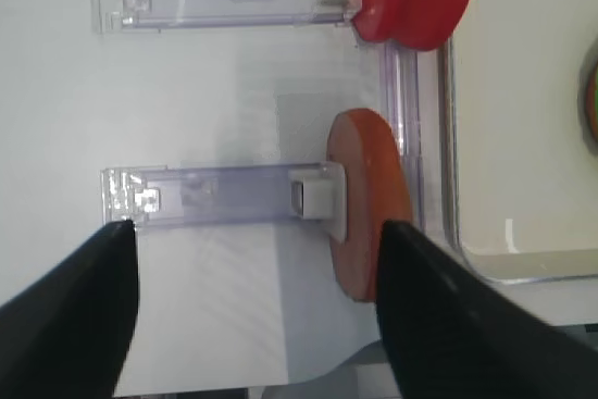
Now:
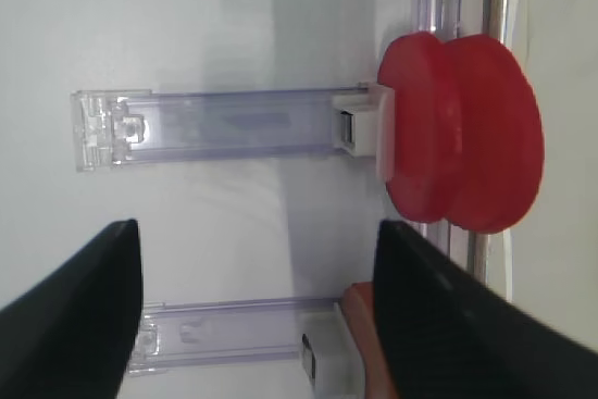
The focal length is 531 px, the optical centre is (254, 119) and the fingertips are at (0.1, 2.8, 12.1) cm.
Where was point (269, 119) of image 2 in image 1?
out of view
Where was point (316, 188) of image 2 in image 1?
[299, 57]
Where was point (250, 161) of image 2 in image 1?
[241, 31]
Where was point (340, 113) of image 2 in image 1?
out of view
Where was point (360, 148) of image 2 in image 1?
out of view
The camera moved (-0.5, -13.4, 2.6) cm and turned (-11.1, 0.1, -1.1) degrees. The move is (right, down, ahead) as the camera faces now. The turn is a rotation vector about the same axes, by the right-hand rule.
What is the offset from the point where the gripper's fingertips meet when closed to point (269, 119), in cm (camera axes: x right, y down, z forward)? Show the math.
Same point in image 1: out of view, so can't triangulate
Estimated depth ≈ 26.9 cm
Right of the camera = (x − centre x) × depth / focal length = (269 − 254) × 26.9 / 531 = 0.8 cm
Down from the camera = (y − centre y) × depth / focal length = (119 − 119) × 26.9 / 531 = 0.0 cm
Offset = (right, down, depth) − fingertips = (0.8, 0.0, 26.9) − (0.1, 2.8, 12.1) = (0.7, -2.8, 14.8) cm
Between the fingers? no
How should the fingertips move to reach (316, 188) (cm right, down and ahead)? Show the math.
Same point in image 1: (299, 57)
Lens distortion: small
Corrected for the turn = (299, 57) rotated by (11.1, -0.1, 1.1) degrees = (302, -50)
Shift in y = -50 − 188 = -238 px
Pixels from centre = -50 − 119 = -169 px
Depth = (focal length × move down − pixels from centre × move ahead) / shift = (531 × (-13.4) − (-169) × 2.6) / (-238) = (-7115.4 − (-439.4)) / (-238) = -6676 / (-238) = 28.1 cm
Right of the camera = (x − centre x) × depth / focal length = (316 − 254) × 28.1 / 531 = 3.3 cm
Down from the camera = (y − centre y) × depth / focal length = (188 − 119) × 28.1 / 531 = 3.7 cm
Offset = (right, down, depth) − fingertips = (3.3, 3.7, 28.1) − (0.1, 2.8, 12.1) = (3.2, 0.9, 16.0) cm
Between the fingers? no
